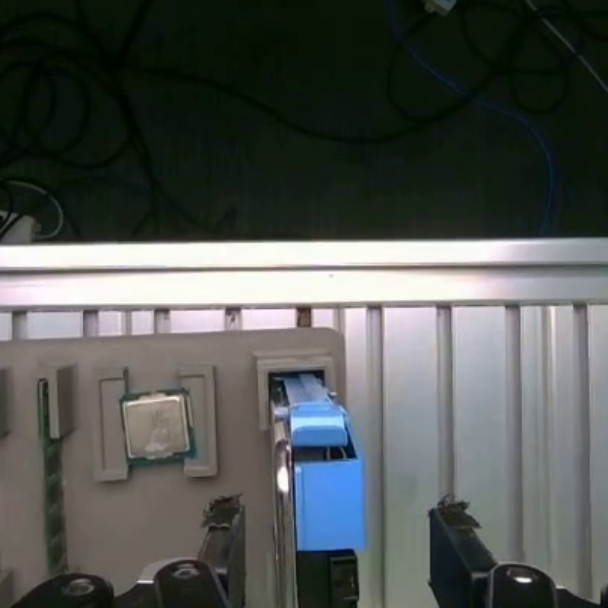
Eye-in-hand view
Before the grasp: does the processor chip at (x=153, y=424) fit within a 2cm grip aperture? No
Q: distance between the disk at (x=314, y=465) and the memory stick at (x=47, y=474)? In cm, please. 19cm
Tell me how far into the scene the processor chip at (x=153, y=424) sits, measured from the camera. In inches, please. 12in
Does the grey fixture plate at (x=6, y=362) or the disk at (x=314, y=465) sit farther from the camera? The grey fixture plate
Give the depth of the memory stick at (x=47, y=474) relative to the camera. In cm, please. 30cm
